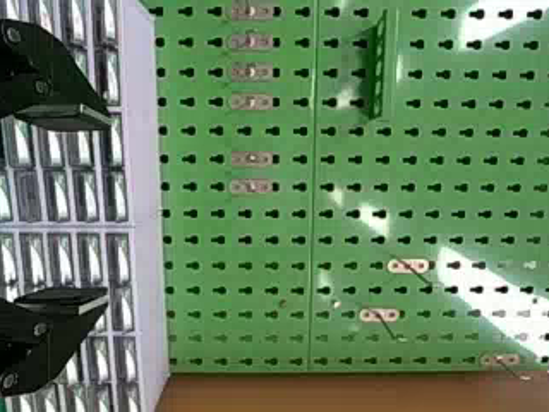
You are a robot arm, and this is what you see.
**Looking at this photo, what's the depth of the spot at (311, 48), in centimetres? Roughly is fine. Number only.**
72

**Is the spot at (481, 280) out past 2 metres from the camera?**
No.

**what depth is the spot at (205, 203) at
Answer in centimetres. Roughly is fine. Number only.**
76

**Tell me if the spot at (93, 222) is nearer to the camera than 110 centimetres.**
Yes.

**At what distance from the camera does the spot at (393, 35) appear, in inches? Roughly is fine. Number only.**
25

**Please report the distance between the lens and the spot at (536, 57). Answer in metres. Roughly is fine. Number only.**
0.73

